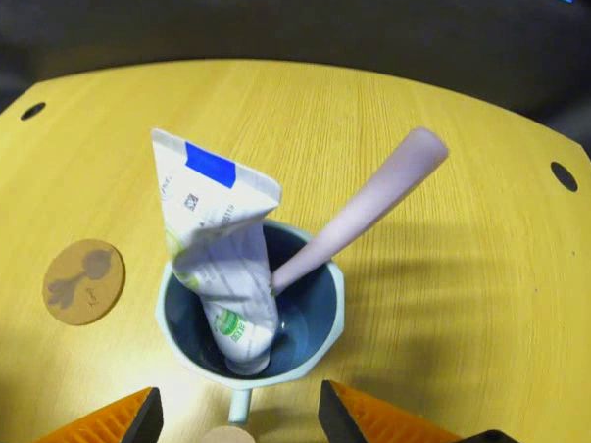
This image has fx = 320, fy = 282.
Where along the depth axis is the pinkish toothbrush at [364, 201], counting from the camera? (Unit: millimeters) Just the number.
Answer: 93
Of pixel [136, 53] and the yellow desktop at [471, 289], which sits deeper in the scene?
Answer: pixel [136, 53]
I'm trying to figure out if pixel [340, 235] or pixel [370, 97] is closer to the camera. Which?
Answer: pixel [340, 235]
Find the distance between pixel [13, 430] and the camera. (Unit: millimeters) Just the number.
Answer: 119
